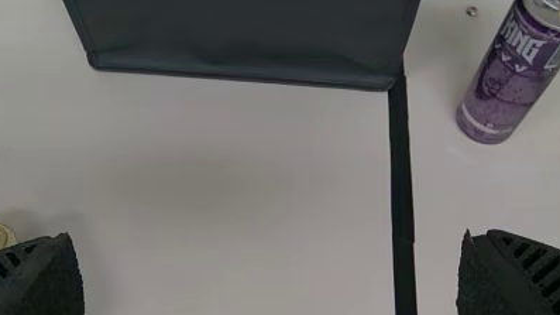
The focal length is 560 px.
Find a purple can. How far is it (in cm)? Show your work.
Pixel: (549, 19)
Opposite edges: (494, 40), (552, 78)
Span in pixels = sqrt((552 - 494)^2 + (78 - 40)^2) = 69 px
Real span: about 5.3 cm
Depth = focal length * real span / span in pixels = 560 * 5.3 / 69 = 43.0 cm
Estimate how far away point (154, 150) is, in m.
0.496
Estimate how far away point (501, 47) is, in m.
0.432
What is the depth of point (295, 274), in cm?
45.7
